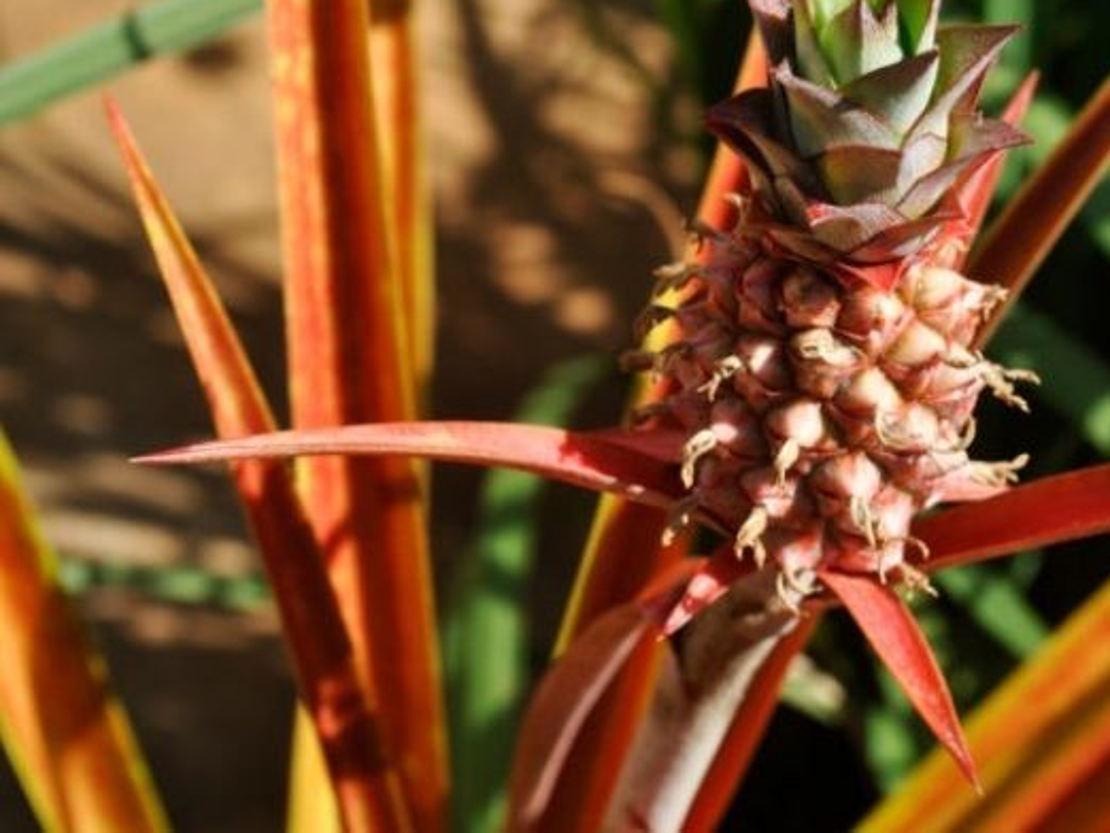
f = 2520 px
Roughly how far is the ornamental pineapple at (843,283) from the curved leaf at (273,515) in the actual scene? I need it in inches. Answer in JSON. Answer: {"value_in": 6.7}
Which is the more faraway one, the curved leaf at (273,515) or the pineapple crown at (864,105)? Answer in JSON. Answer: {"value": "curved leaf"}
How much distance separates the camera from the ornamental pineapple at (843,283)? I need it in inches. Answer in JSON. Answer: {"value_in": 20.2}
